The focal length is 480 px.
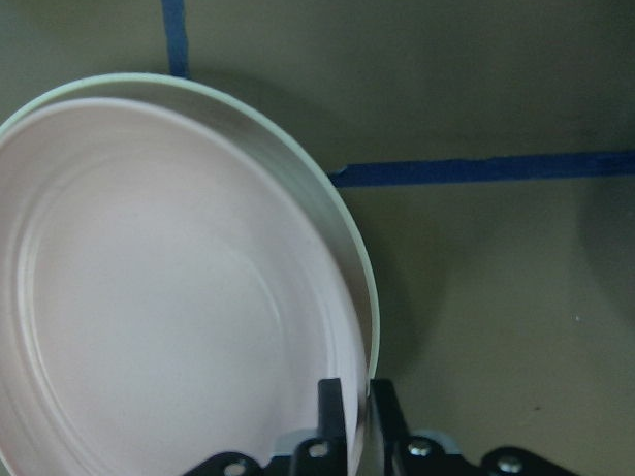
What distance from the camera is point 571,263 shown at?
213mm

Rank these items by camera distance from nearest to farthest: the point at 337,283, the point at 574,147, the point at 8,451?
the point at 337,283 → the point at 574,147 → the point at 8,451

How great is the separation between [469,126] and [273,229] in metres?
0.098

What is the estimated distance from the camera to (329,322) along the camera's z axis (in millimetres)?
190

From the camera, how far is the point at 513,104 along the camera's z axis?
0.204 metres

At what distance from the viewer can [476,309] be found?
0.225 meters

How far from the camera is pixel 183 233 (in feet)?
0.675

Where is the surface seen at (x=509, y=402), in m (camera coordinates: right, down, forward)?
(0.093, 0.080, 0.231)

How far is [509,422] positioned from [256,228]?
0.157 m

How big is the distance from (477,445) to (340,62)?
197mm

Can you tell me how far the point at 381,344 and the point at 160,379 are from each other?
108 millimetres

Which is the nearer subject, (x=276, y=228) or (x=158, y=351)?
(x=276, y=228)

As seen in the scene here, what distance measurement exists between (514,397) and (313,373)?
104 mm

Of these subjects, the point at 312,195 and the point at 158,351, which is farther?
the point at 158,351

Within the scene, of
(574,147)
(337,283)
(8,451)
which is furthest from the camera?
(8,451)

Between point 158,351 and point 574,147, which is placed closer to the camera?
point 574,147

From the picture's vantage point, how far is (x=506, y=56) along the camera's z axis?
0.658 feet

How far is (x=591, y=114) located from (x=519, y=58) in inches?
1.49

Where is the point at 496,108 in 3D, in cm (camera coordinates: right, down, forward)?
(7.7, -5.6, 20.5)

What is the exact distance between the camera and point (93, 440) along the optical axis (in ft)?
0.764

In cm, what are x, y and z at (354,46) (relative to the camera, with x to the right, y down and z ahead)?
(1.6, -8.5, 21.1)

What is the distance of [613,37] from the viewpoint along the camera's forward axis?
0.630ft

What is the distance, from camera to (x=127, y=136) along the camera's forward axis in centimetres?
18.3
